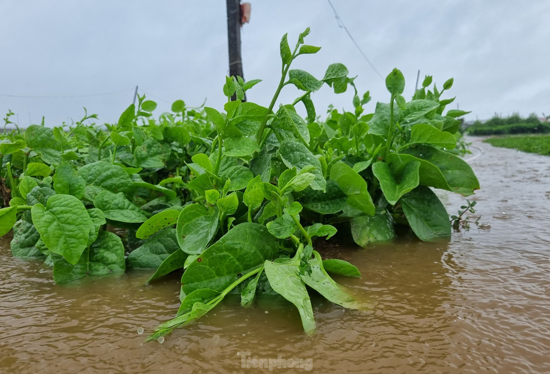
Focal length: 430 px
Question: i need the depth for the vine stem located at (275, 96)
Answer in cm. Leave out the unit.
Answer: 65.8

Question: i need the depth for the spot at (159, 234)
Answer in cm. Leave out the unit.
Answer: 66.6

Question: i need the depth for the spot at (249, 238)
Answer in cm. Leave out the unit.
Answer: 55.7

